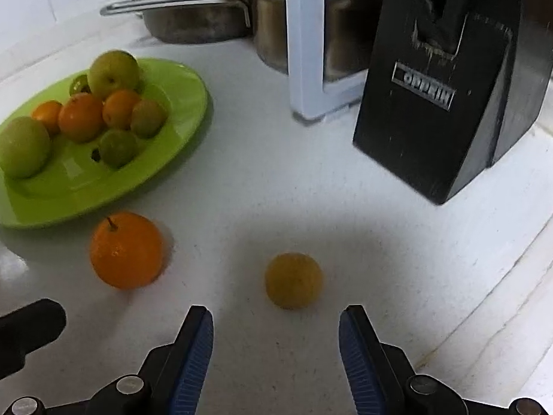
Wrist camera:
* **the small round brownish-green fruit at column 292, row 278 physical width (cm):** 2.7
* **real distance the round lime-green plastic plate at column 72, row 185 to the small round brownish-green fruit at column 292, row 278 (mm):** 180
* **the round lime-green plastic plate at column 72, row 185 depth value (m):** 0.241
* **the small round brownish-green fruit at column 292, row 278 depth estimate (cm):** 16.9
